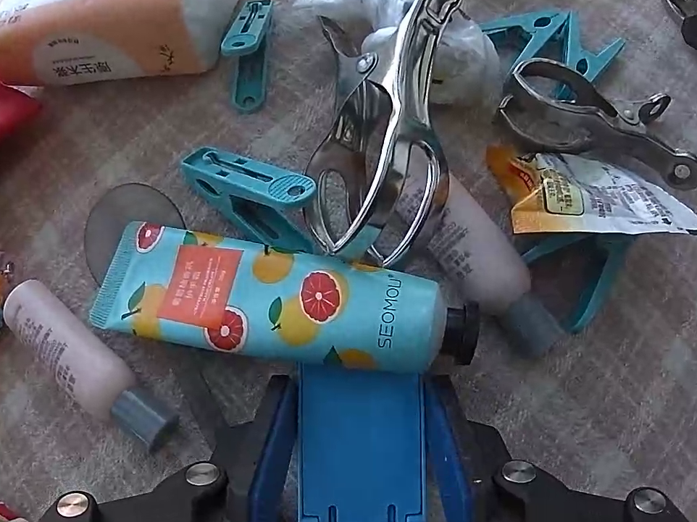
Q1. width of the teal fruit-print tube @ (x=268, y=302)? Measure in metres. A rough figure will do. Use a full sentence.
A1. The estimated width of the teal fruit-print tube @ (x=268, y=302) is 0.03 m.

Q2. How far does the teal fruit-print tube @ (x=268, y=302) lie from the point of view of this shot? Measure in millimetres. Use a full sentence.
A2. The depth of the teal fruit-print tube @ (x=268, y=302) is 110 mm.

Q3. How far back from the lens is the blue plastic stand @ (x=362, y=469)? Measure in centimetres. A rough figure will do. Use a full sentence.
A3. The range from the camera to the blue plastic stand @ (x=362, y=469) is 11 cm.

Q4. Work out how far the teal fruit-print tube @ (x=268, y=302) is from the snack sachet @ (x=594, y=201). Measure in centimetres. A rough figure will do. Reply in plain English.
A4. Straight-line distance, the teal fruit-print tube @ (x=268, y=302) to the snack sachet @ (x=594, y=201): 9 cm.

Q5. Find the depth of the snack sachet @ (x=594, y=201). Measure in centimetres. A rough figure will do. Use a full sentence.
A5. The snack sachet @ (x=594, y=201) is at a depth of 11 cm.

